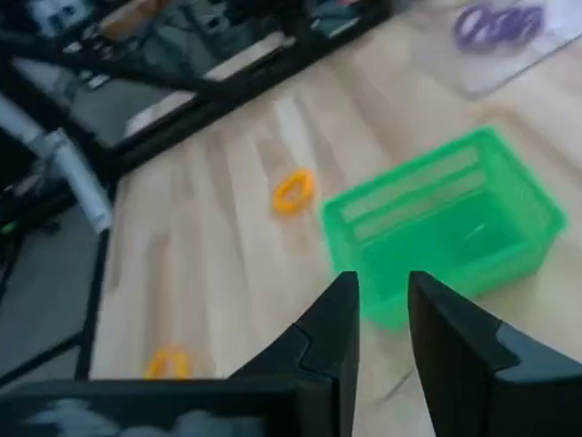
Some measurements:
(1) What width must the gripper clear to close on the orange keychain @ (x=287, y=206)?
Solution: 5.2 cm
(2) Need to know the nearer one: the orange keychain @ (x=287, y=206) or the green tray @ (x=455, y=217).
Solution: the green tray
